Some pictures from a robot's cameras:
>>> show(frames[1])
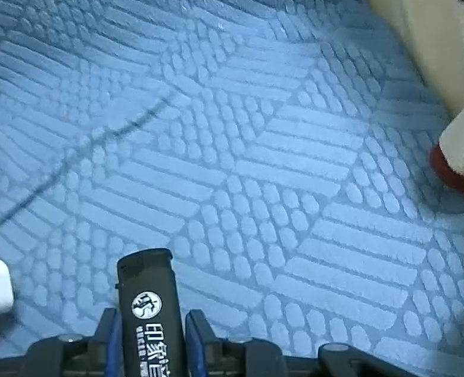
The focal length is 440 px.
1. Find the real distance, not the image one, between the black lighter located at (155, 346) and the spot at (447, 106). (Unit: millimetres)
233
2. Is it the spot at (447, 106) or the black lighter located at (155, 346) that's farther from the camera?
spot at (447, 106)
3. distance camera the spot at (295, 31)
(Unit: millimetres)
320
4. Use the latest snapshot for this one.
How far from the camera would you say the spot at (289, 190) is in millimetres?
237
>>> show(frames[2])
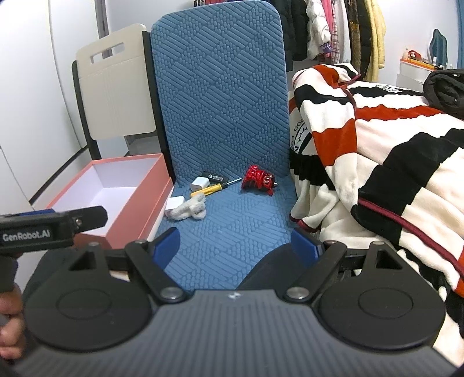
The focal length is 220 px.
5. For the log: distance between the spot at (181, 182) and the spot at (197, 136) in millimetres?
152
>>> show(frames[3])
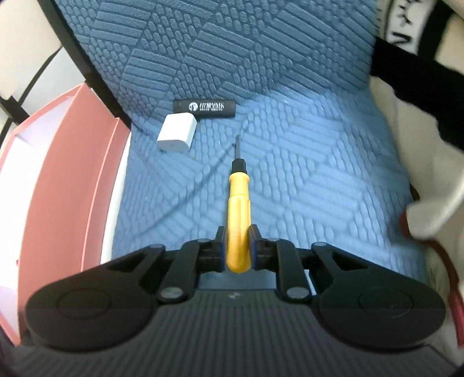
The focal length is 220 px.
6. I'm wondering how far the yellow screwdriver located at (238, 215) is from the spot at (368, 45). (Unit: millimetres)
246
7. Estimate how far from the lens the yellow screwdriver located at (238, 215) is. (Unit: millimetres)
152
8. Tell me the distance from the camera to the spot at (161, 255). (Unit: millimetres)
80
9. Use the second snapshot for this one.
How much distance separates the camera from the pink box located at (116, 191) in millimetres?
669
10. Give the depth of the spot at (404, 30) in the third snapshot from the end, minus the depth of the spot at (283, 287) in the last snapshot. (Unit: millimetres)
229
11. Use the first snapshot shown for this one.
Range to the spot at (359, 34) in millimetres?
311
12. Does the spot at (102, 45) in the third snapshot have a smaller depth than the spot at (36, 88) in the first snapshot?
Yes.
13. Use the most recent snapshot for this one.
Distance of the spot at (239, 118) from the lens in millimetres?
266
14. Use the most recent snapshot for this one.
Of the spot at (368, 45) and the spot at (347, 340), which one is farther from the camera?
spot at (368, 45)
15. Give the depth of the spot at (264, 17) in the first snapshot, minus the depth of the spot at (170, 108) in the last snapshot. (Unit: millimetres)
67
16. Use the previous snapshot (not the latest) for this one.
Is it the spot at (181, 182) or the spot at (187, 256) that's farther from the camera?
spot at (181, 182)
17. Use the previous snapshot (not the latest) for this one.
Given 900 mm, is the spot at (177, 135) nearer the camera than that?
Yes.
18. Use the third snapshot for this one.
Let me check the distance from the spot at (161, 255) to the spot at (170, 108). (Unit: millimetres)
231
